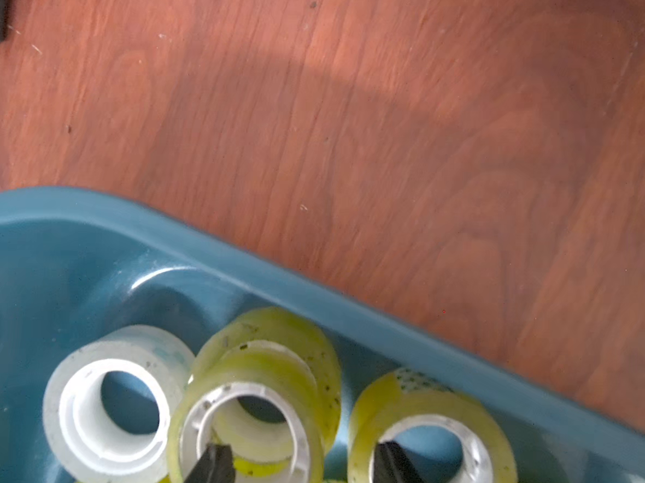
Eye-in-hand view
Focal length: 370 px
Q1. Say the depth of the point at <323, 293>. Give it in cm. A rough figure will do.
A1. 6 cm

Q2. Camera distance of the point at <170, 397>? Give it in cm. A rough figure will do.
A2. 11 cm

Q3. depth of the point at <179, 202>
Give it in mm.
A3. 128 mm

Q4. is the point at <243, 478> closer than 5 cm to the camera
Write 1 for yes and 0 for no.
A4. 0

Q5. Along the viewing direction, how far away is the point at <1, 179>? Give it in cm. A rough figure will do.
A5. 13 cm

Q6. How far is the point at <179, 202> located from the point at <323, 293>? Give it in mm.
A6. 87 mm

